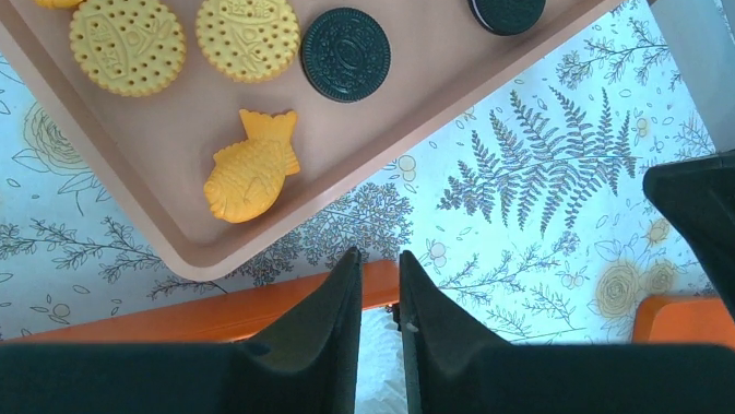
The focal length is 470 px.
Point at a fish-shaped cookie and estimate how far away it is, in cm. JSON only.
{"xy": [242, 187], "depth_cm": 22.3}
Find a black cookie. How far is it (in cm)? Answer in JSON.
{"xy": [346, 45], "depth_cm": 23.6}
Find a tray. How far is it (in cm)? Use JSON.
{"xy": [146, 141], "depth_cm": 22.6}
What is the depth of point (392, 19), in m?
0.254
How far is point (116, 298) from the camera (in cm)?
24.8
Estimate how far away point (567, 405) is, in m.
0.031
